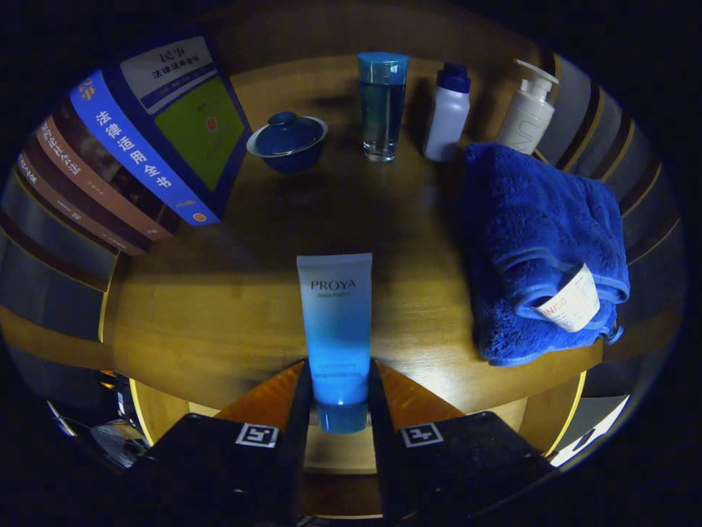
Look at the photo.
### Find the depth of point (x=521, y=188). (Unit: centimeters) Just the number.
11.0

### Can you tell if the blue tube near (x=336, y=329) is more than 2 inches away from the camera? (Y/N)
Y

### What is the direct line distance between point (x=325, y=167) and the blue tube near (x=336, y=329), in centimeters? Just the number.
18.9

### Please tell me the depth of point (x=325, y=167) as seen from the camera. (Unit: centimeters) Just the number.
22.6

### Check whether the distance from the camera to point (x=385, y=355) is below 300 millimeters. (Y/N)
Y

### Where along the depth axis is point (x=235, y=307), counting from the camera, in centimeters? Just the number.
16.9

